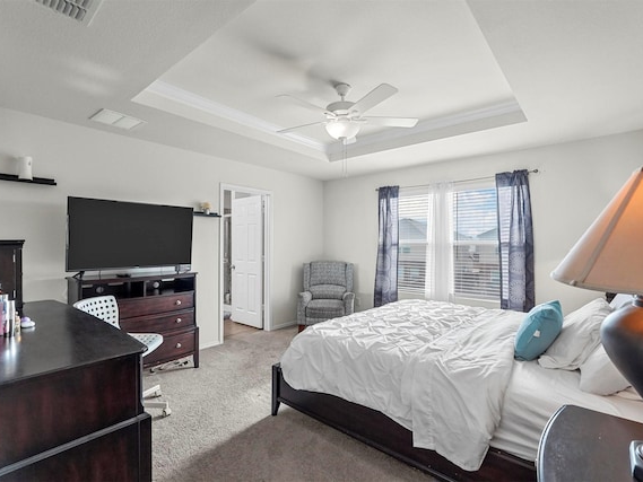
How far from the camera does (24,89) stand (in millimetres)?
2598

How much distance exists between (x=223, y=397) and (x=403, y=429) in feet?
5.52

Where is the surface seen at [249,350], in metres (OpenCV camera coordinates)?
(-0.91, 1.38, 4.26)

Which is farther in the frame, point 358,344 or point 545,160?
point 545,160

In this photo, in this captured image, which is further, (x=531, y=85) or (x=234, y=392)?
(x=234, y=392)

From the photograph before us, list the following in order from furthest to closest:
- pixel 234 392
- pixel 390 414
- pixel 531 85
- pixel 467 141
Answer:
1. pixel 467 141
2. pixel 234 392
3. pixel 531 85
4. pixel 390 414

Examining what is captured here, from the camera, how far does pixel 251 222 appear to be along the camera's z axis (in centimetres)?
547

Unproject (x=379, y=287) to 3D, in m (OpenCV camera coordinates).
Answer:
(0.88, 0.70, 5.09)

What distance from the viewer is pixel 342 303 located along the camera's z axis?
4998 millimetres

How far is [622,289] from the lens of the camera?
628 millimetres

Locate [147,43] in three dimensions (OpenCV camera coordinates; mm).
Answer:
(-1025, -1166, 2013)

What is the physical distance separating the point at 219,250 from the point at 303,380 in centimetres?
257

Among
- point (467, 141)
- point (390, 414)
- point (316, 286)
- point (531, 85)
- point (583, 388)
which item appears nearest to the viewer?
point (583, 388)

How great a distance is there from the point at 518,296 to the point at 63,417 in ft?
13.8

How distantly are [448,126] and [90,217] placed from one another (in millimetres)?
3666

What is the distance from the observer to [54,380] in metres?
1.22

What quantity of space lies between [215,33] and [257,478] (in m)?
2.67

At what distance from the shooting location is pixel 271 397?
9.16 ft

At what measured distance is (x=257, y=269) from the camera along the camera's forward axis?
5360 mm

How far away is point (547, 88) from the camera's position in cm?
246

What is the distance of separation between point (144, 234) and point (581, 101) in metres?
4.14

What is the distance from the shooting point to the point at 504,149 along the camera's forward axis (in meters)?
4.03

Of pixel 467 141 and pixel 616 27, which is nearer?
pixel 616 27
